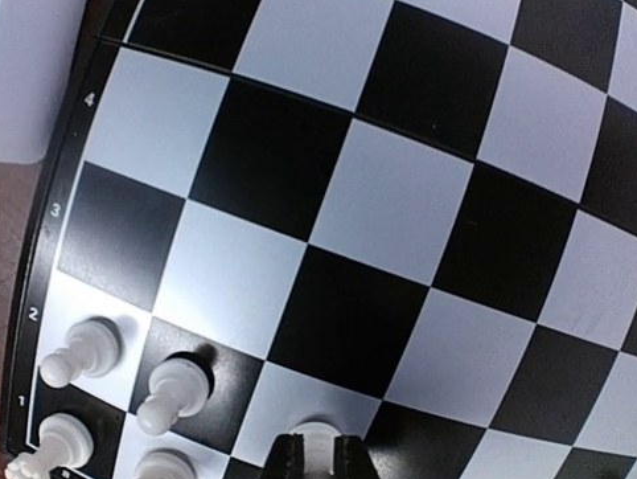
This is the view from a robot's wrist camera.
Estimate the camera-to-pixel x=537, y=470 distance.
11.1 cm
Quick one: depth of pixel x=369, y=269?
10.7 cm
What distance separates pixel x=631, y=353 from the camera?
10.7 cm
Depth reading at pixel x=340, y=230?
10.6 cm
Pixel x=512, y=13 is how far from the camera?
9.9 cm
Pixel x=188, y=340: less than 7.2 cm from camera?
No
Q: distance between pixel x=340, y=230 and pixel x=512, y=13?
7.2 cm
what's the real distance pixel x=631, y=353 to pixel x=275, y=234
10.8 cm
